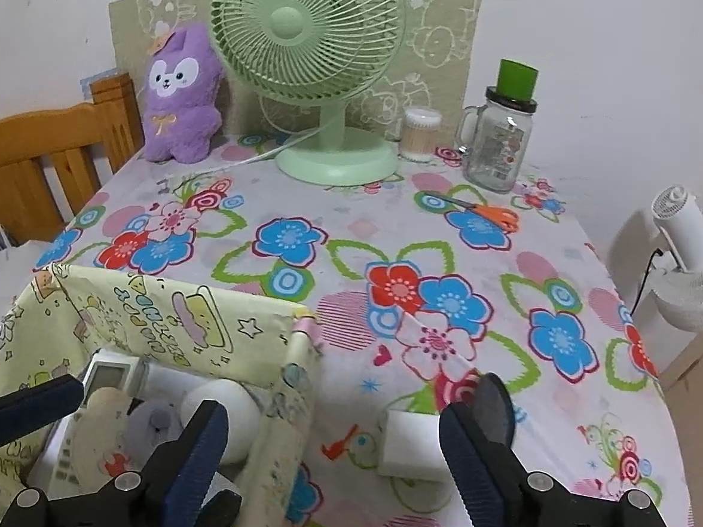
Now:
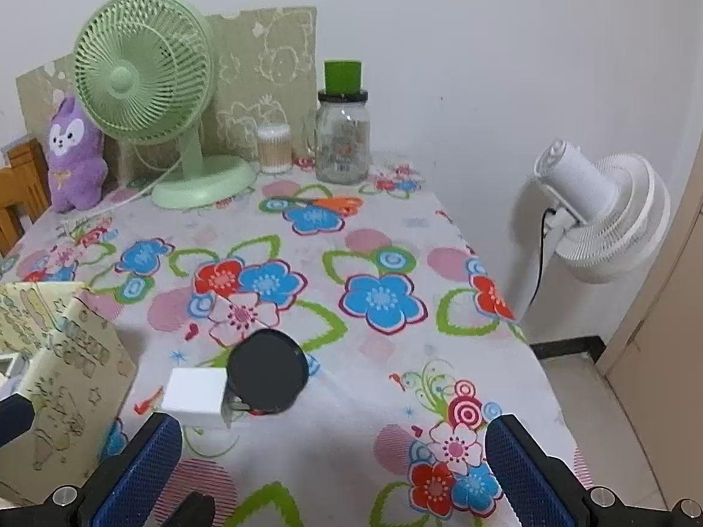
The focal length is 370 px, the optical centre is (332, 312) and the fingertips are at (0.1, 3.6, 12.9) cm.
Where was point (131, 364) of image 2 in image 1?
[316, 393]
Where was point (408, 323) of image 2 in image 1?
[586, 372]
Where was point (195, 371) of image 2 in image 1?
[412, 417]
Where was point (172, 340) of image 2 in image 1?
[357, 363]
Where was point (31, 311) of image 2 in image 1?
[187, 321]
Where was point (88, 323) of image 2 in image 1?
[309, 364]
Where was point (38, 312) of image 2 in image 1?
[200, 324]
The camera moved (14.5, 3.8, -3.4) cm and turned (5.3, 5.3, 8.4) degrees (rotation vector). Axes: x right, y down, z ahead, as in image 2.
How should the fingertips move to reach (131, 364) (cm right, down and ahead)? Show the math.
Same point in image 1: (316, 393)
Lens distortion: too large to triangulate
Depth by eye ≈ 27.3 cm
Right of the camera ≈ -16.8 cm
Down from the camera ≈ 4.3 cm
Offset = (right, down, depth) - fingertips = (-16.8, 4.3, 27.3) - (0.1, 3.6, 12.9) = (-16.9, 0.7, 14.4) cm
Between the fingers? no
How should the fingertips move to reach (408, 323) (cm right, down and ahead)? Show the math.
Same point in image 1: (586, 372)
Lens distortion: too large to triangulate
Depth by eye ≈ 32.5 cm
Right of the camera = (x - centre x) * depth / focal length = (408 - 332) * 32.5 / 370 = 6.7 cm
Down from the camera = (y - centre y) * depth / focal length = (323 - 312) * 32.5 / 370 = 1.0 cm
Offset = (right, down, depth) - fingertips = (6.7, 1.0, 32.5) - (0.1, 3.6, 12.9) = (6.6, -2.6, 19.6) cm
Between the fingers? no
